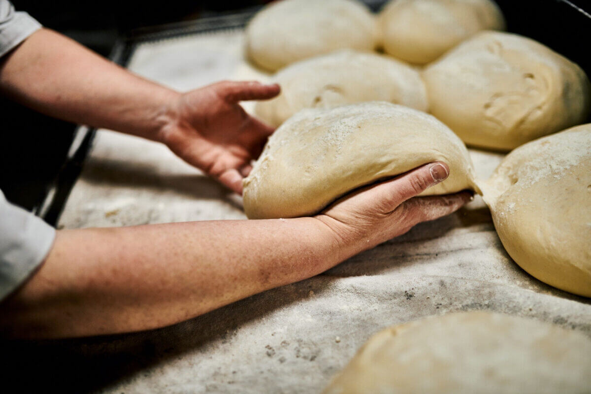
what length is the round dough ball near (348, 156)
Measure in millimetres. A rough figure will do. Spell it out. two hundred fifty millimetres
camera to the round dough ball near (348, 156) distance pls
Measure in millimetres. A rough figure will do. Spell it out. four hundred eighty-six millimetres
